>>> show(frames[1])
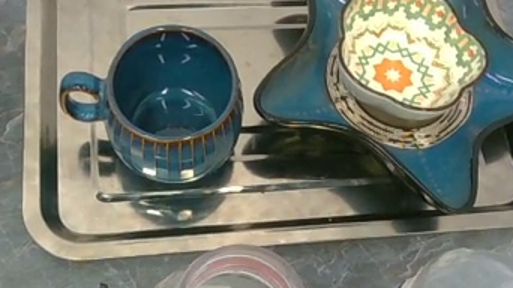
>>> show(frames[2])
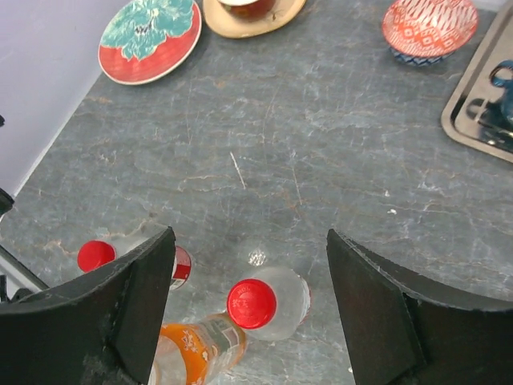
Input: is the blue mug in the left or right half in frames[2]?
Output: right
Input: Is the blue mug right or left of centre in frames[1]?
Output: left
